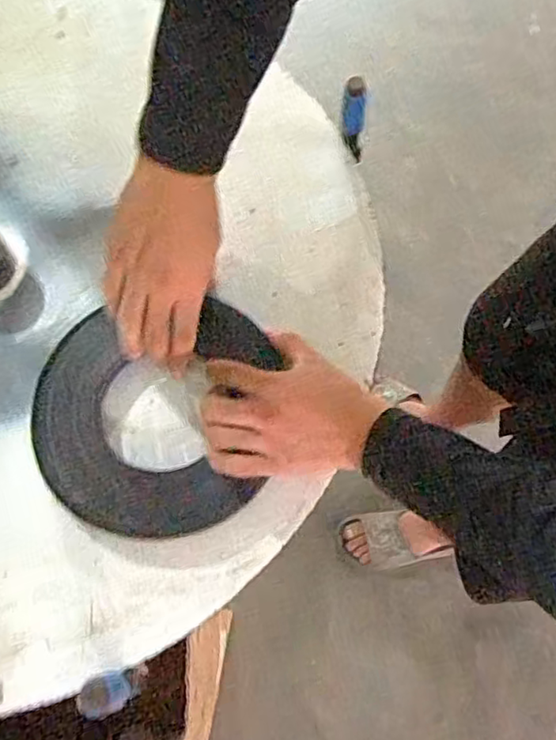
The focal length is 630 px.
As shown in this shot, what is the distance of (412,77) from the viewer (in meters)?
1.90

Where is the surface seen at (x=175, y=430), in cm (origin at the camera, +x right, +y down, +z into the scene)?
(-9.1, 5.4, 56.4)

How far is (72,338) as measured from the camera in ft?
1.92

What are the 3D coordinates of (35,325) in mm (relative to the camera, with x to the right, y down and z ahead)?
(-233, -43, 608)

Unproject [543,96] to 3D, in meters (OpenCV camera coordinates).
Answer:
(0.781, -0.805, 1.829)

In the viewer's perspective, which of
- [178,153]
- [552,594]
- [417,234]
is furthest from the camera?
[417,234]

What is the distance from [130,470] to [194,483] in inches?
2.22

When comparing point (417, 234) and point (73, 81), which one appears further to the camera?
point (417, 234)

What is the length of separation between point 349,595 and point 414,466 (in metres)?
1.08

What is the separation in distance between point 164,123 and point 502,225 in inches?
55.26

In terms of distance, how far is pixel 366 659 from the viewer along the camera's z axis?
142.4cm

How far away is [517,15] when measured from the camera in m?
2.03

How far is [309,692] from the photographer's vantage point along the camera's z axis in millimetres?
1391

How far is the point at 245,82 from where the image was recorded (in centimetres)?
46.7

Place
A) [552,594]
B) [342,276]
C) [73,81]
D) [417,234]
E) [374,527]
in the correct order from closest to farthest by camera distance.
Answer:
[552,594], [342,276], [73,81], [374,527], [417,234]

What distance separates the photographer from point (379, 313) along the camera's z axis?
2.014 feet

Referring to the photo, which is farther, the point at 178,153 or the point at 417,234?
the point at 417,234

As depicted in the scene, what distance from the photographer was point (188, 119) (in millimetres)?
480

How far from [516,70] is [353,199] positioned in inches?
60.80

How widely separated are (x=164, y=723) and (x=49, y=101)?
0.93 meters

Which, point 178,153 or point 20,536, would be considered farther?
point 20,536

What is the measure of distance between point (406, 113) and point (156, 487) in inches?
64.57

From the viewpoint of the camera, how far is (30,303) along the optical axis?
0.62 meters
